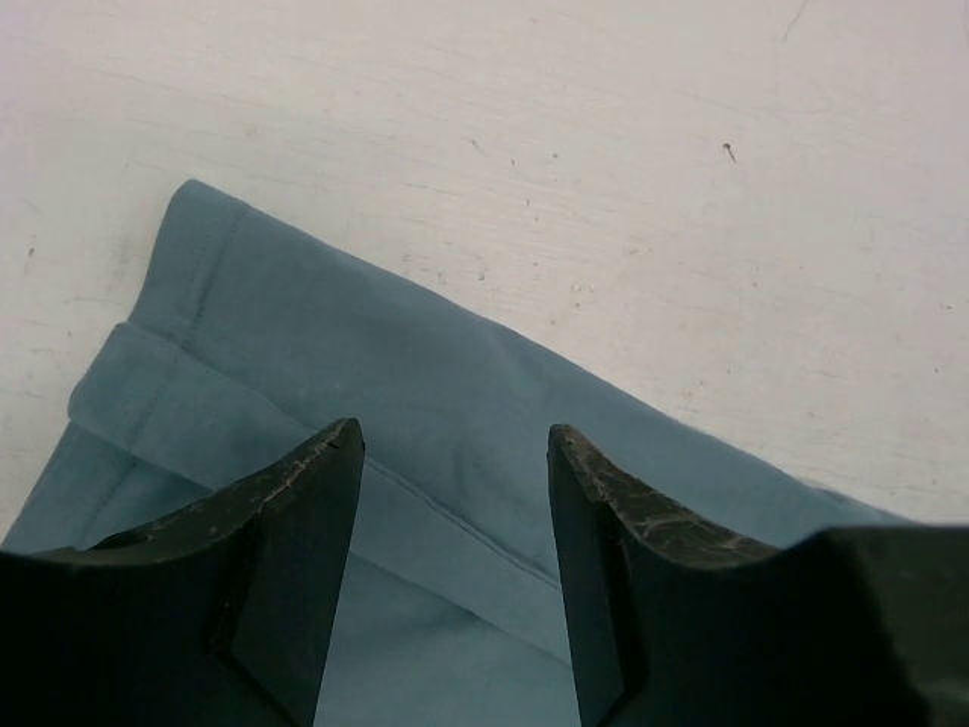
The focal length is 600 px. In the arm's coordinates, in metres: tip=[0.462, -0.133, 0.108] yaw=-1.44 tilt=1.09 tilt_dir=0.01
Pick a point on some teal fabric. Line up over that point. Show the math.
Teal fabric: pixel (261, 333)
Spot straight below the gripper: (408, 453)
Offset right in the picture ≈ -0.059 m
Offset up in the picture ≈ 0.045 m
Picture right, in the arm's axes = (cos(yaw), sin(yaw)) = (cos(-1.44), sin(-1.44)) = (0.130, -0.991)
Picture up, in the arm's axes = (-sin(yaw), cos(yaw)) = (0.991, 0.130)
Move = offset right · picture right + offset up · picture up = -0.059 · (0.130, -0.991) + 0.045 · (0.991, 0.130) = (0.037, 0.064) m
New position = tip + move = (0.462, -0.133) + (0.037, 0.064) = (0.499, -0.069) m
Distance to move = √(0.037² + 0.064²) = 0.074 m
Lined up to begin with (within 0.02 m)? 0.074 ≥ 0.02, so no
